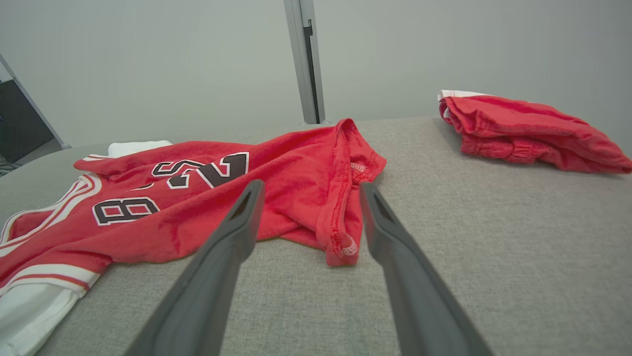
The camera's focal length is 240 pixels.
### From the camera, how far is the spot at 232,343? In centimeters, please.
Approx. 14.6 centimeters.

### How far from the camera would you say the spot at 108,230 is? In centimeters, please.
Approx. 21.6 centimeters.

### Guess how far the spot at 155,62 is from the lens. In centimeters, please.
Approx. 66.3 centimeters.

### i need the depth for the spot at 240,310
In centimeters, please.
Approx. 16.2 centimeters.

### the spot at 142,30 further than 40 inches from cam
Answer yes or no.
No.

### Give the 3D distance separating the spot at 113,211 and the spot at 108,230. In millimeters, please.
Approx. 18 millimeters.

